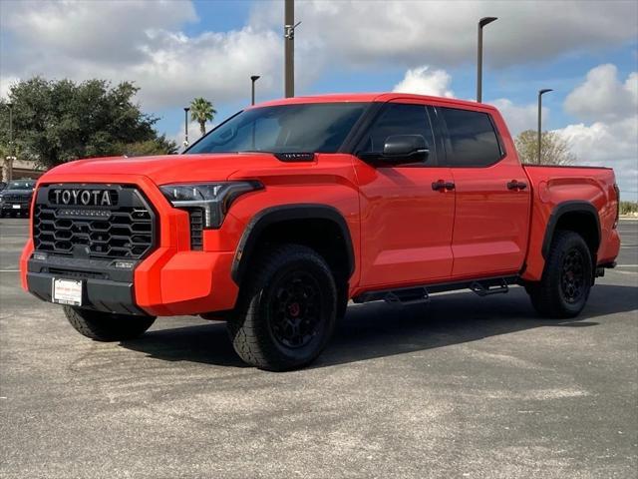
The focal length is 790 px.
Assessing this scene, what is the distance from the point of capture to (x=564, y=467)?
350 centimetres

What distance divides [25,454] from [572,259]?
19.0ft

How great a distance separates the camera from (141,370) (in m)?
5.18

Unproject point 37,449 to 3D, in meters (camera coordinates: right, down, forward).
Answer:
(-1.29, 0.96, 3.60)

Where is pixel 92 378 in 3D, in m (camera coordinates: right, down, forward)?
(-1.43, 0.87, 4.95)

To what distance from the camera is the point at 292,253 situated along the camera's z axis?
520 cm

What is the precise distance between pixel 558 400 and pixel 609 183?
4.27 m

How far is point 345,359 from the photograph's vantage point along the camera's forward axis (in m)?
5.61

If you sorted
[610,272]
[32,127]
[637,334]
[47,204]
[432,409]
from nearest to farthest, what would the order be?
[432,409]
[47,204]
[637,334]
[610,272]
[32,127]

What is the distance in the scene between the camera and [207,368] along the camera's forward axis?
5.25 m

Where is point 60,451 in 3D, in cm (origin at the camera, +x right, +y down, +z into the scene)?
(-117, 96, 357)

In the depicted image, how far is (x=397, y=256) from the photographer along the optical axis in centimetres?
590

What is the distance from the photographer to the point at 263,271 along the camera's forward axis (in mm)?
5020

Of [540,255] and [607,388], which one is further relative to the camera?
[540,255]

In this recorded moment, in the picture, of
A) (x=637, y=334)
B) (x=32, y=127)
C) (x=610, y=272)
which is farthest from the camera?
(x=32, y=127)

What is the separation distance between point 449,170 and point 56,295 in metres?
3.18

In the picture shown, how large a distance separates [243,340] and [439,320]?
9.57 feet

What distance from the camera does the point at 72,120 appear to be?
49.3 meters

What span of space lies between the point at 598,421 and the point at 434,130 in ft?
9.88

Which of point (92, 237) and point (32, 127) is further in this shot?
point (32, 127)

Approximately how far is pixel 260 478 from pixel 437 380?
1.98m

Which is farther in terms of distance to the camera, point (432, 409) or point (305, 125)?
point (305, 125)

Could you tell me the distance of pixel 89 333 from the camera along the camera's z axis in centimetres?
612
